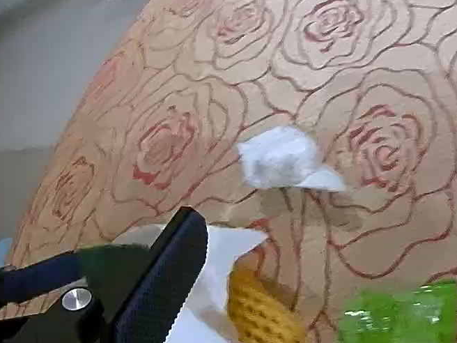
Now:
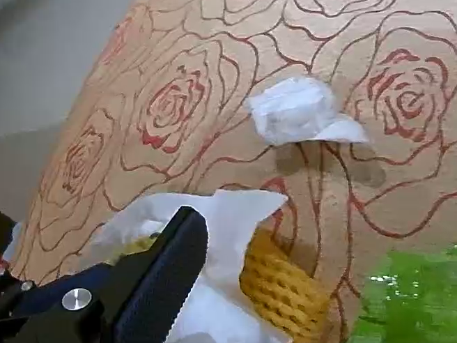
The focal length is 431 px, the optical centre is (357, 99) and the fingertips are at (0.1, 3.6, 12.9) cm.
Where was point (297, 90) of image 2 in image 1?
[283, 139]
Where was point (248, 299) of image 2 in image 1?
[231, 326]
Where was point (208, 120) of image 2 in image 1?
[197, 160]
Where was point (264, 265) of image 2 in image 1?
[246, 297]
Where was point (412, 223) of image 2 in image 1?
[384, 265]
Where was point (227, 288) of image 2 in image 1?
[210, 315]
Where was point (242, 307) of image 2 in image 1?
[223, 333]
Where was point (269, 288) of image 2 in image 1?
[251, 318]
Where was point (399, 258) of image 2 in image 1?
[372, 296]
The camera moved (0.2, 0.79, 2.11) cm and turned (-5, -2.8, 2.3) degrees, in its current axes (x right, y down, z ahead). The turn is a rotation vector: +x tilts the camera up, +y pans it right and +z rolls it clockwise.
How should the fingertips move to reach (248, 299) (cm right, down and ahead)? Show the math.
Match in image 1: (231, 326)
Lens distortion: too large to triangulate
Estimated depth: about 15.5 cm
Right of the camera: about -4.4 cm
Down from the camera: about 8.0 cm
Offset = (right, down, depth) - fingertips = (-4.4, 8.0, 15.5) - (0.1, 3.6, 12.9) = (-4.5, 4.4, 2.6) cm
If I closed now, would that point be between the fingertips? no
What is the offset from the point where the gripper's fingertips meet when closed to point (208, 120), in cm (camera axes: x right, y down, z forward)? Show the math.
Match in image 1: (197, 160)
Lens distortion: too large to triangulate
Estimated depth: about 26.7 cm
Right of the camera: about -9.6 cm
Down from the camera: about 1.3 cm
Offset = (right, down, depth) - fingertips = (-9.6, 1.3, 26.7) - (0.1, 3.6, 12.9) = (-9.7, -2.3, 13.8) cm
If I closed now, would that point be between the fingertips? no
